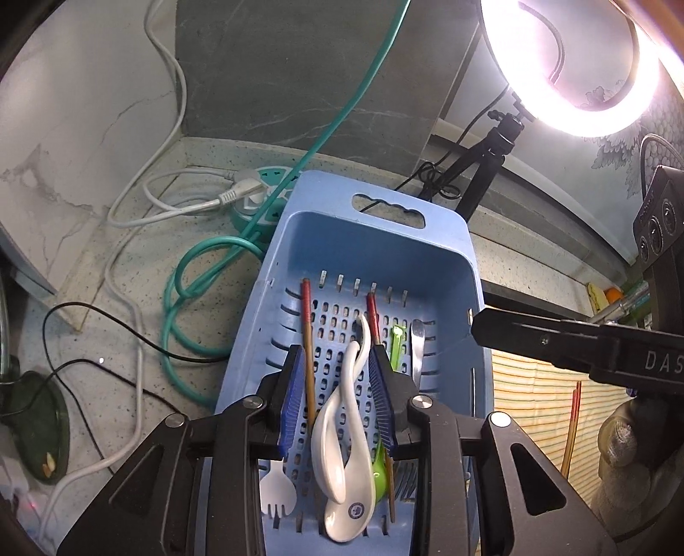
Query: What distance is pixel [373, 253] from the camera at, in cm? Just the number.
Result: 24
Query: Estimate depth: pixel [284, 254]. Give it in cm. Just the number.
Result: 21
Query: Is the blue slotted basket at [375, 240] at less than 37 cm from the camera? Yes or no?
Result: Yes.
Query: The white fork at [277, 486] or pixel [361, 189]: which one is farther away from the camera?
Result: pixel [361, 189]
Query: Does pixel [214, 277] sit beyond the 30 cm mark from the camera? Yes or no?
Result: No.
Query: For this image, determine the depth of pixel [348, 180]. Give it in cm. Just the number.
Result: 24
